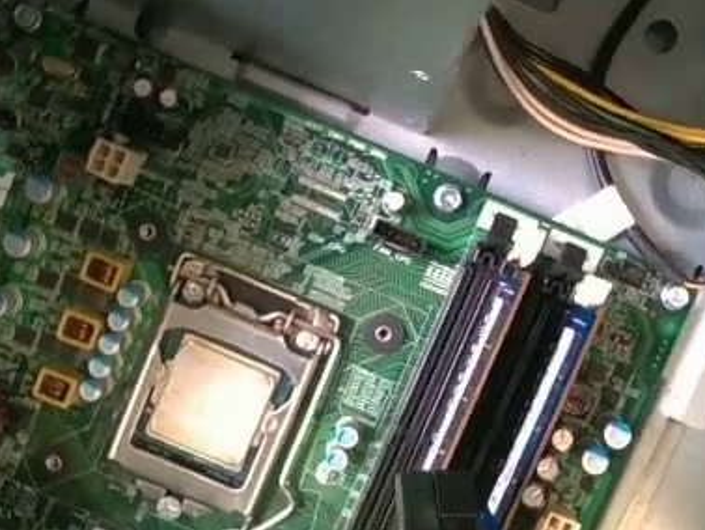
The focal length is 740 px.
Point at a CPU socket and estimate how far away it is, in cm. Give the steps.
Position in the image: (243, 357)
Opposite edges: (189, 497), (265, 286)
Apparent size = √((265 - 189)² + (497 - 286)²) = 224 px
Physical size ≈ 6.6 cm
Depth = focal length · physical size / apparent size = 740 · 6.6 / 224 = 21.8 cm
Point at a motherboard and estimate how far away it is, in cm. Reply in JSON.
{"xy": [176, 316], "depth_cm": 21.2}
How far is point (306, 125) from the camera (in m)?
0.214
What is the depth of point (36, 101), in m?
0.213
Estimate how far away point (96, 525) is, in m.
0.221
